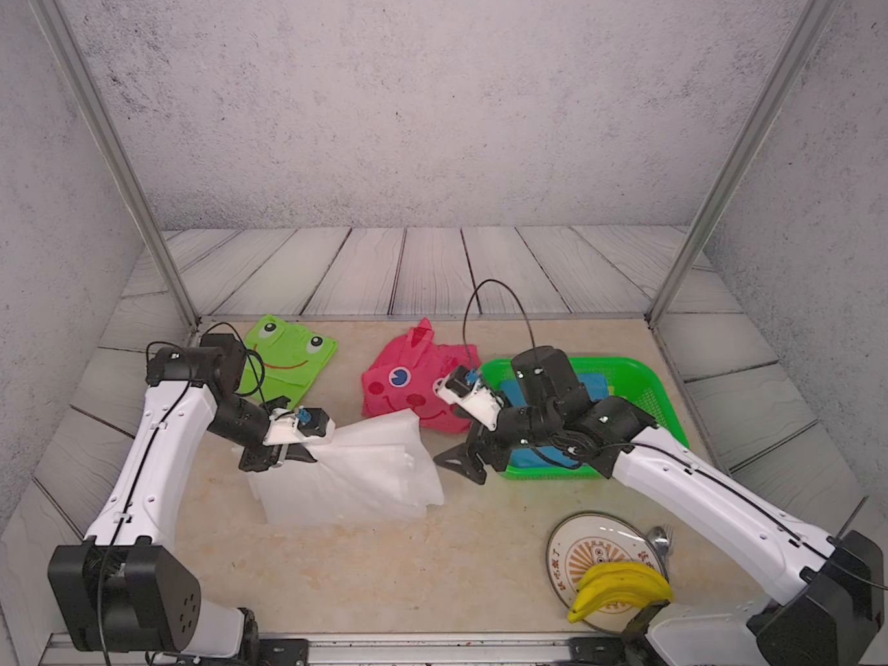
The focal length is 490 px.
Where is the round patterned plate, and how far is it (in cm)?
(581, 542), 86.5 cm
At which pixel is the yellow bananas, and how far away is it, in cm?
(623, 579), 75.9 cm
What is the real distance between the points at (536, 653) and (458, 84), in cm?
95.4
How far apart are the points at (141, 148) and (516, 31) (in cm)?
71.3
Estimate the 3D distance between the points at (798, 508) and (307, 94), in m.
1.12
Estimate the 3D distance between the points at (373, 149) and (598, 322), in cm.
70.1
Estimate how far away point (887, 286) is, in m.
0.68
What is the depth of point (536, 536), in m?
0.88
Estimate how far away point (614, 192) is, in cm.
101.3
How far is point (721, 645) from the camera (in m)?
0.54
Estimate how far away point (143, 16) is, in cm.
78.0
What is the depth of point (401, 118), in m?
0.91
